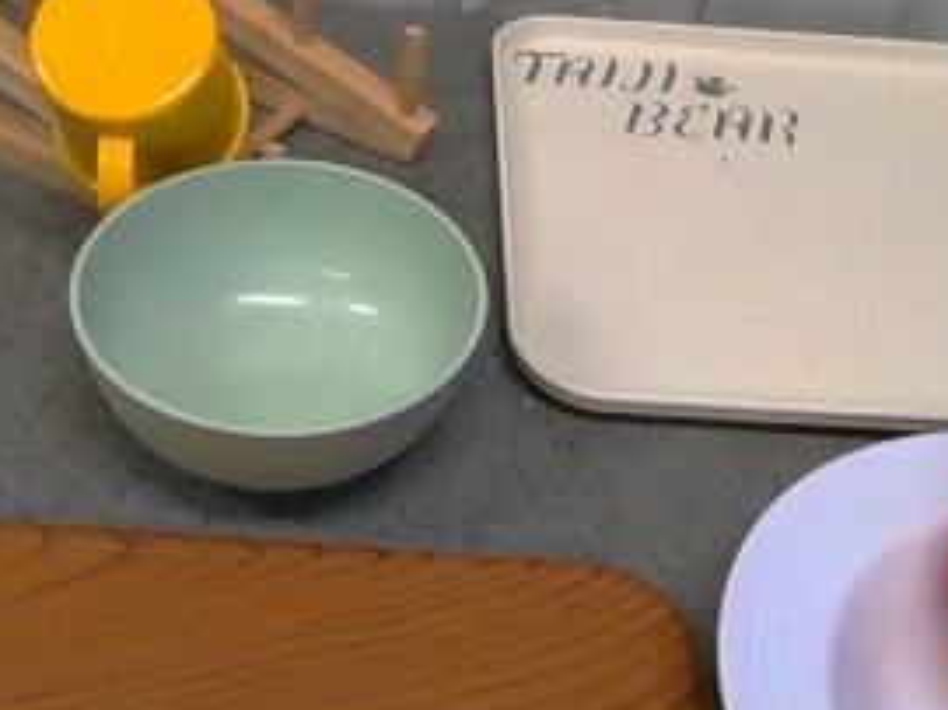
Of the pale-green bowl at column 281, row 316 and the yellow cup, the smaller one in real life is the yellow cup.
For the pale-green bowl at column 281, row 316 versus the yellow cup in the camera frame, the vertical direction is down.
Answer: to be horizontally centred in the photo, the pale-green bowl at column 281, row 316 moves right.
